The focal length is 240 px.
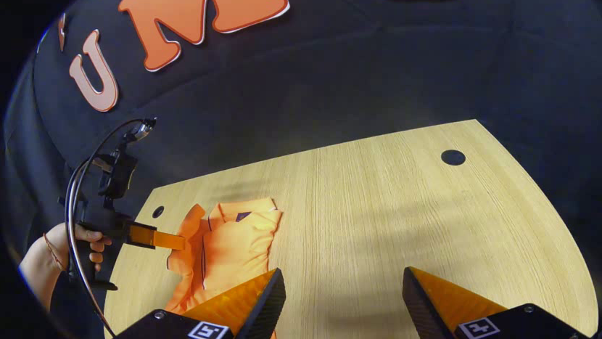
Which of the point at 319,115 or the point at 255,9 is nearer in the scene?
the point at 255,9

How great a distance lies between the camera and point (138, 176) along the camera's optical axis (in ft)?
2.455

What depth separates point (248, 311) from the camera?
0.300 ft

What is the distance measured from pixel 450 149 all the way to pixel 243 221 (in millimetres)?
466

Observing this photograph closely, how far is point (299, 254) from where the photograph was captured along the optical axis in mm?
360

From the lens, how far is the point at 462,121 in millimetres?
472

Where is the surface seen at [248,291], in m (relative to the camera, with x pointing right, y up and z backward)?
(-0.033, -0.077, -0.113)

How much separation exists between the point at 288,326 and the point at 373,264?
16.2 cm

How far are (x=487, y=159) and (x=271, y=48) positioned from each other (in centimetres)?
49.2

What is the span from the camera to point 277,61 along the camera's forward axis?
411 millimetres

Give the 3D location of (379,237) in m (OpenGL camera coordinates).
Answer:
(0.118, -0.119, -0.328)

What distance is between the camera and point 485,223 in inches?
10.30

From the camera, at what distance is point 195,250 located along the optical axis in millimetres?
438

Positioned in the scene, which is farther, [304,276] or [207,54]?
[207,54]

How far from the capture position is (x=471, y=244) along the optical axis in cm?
24.7

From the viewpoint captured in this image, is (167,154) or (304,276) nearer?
(304,276)

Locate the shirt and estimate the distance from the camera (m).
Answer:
[235,241], 0.417 m

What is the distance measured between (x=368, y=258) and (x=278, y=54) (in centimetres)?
43.4
